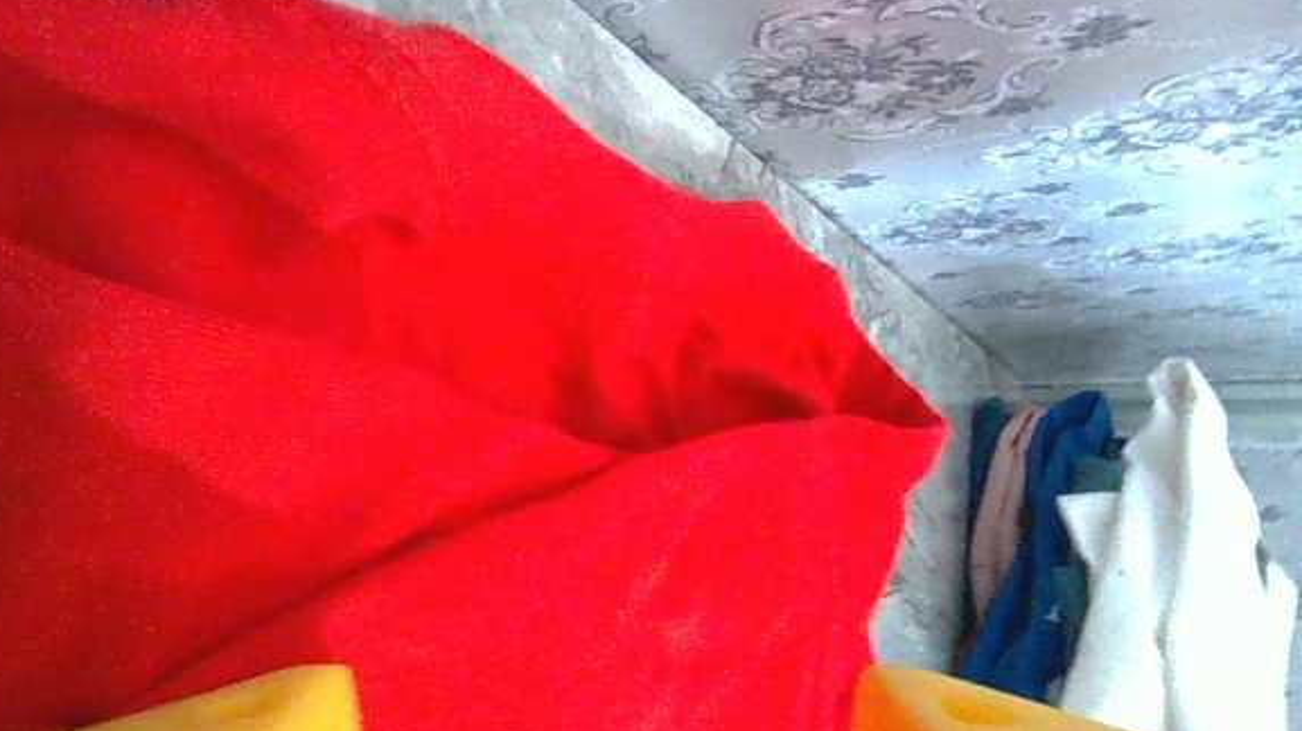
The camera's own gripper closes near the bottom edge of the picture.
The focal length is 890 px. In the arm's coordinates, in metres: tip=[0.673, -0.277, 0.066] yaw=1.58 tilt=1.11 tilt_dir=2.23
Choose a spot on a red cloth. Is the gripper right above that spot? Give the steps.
Red cloth: at (287, 348)
Going straight down, the gripper lands at: (430, 688)
Gap right in the picture ≈ -0.024 m
Gap up in the picture ≈ 0.038 m
Picture right, in the arm's axes = (cos(yaw), sin(yaw)) = (cos(1.58), sin(1.58)) = (-0.009, 1.000)
Picture up, in the arm's axes = (-sin(yaw), cos(yaw)) = (-1.000, -0.009)
Move = gap right × picture right + gap up × picture up = -0.024 × (-0.009, 1.000) + 0.038 × (-1.000, -0.009) = (-0.038, -0.024) m
Target = tip + move = (0.673, -0.277) + (-0.038, -0.024) = (0.635, -0.301) m
Distance to move = √((-0.038)² + (-0.024)²) = 0.045 m
Lined up (within 0.02 m)? 0.045 ≥ 0.02, so no
